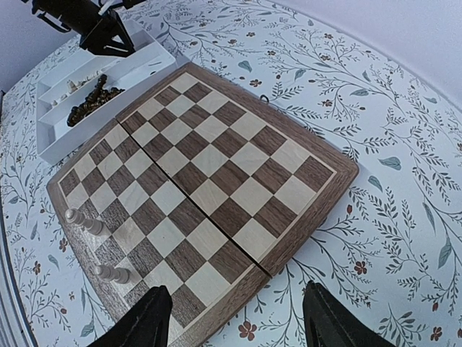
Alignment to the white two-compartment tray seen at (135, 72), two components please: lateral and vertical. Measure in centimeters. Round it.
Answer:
left 17 centimeters, up 8 centimeters
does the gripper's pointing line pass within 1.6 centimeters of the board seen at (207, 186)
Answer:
no
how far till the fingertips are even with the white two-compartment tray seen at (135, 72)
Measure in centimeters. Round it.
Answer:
about 37 centimeters
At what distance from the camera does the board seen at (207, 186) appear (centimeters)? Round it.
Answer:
about 25 centimeters
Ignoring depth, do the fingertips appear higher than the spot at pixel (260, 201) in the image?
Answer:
no
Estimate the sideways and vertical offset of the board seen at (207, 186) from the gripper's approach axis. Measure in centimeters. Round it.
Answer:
left 3 centimeters, down 3 centimeters
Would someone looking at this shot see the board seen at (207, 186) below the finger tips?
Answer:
no
